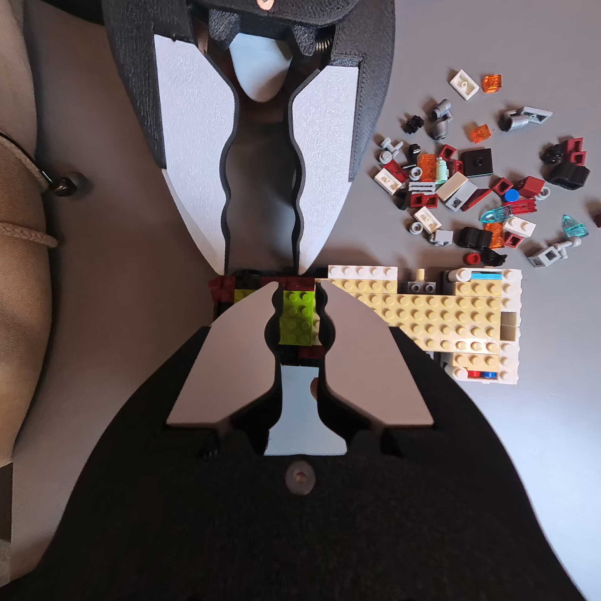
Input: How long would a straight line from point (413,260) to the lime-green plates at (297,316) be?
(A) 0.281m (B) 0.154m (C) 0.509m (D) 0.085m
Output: D
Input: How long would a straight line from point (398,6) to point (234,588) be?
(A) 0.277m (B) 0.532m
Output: A
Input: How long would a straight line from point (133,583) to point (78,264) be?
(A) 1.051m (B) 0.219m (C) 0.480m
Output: B
